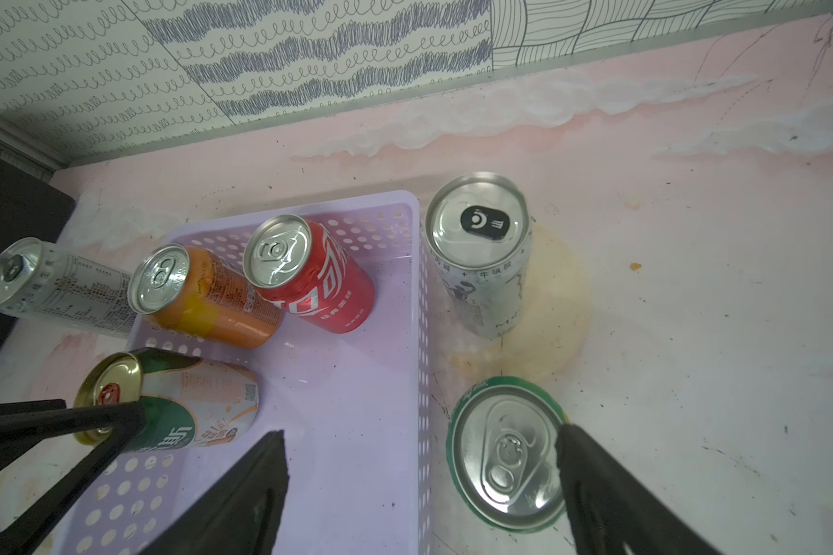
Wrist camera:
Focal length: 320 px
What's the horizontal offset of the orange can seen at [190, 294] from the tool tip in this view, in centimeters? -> Roughly 17.4 cm to the left.
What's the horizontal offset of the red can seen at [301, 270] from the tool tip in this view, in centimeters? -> Roughly 8.2 cm to the left.
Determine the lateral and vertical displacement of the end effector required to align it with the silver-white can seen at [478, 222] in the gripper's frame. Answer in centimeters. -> Shift 2.9 cm to the right and 3.2 cm up.
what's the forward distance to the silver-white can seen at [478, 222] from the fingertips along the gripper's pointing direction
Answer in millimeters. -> Approximately 94 mm.
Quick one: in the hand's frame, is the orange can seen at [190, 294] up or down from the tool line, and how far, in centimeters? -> The gripper's vertical error to the orange can seen at [190, 294], expressed in its own frame, is 3.9 cm down.
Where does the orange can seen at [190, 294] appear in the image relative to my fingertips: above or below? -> The orange can seen at [190, 294] appears above the fingertips in the image.
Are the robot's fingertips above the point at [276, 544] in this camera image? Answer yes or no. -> Yes.
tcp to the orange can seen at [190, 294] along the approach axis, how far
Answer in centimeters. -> 14.1 cm from the fingertips.
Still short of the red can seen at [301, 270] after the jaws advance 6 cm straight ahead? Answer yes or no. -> Yes.
